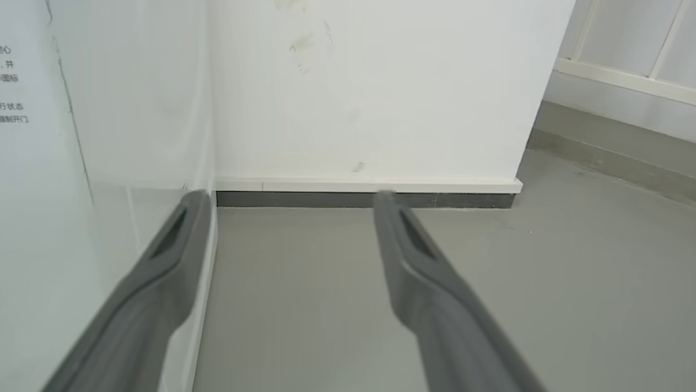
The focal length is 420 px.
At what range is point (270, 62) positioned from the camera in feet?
2.581

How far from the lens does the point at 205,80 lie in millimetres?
663

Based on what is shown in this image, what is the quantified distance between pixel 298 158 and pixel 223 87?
0.218 metres

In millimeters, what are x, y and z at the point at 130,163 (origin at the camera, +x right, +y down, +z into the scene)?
(-156, -23, 280)

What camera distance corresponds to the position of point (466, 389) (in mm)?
71

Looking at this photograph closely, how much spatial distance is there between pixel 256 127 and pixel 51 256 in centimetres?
65.0

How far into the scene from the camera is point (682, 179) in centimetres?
116.9

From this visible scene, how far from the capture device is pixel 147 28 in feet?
1.041

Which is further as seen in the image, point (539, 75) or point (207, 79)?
point (539, 75)

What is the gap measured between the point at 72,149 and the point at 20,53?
5.2 centimetres

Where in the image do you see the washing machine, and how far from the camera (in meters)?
[2,217], 0.209 meters

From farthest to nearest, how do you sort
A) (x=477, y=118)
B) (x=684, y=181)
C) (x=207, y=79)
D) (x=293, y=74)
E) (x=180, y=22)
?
(x=684, y=181)
(x=477, y=118)
(x=293, y=74)
(x=207, y=79)
(x=180, y=22)

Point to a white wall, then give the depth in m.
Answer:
(382, 49), 0.805 m

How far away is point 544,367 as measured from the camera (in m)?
0.673

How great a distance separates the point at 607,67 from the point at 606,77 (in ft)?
0.101

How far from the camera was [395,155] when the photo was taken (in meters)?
0.926

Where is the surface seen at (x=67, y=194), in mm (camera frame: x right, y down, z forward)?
(-154, 0, 209)

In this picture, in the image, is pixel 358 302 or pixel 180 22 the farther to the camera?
pixel 358 302

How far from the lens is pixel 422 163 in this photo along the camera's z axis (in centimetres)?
94.7
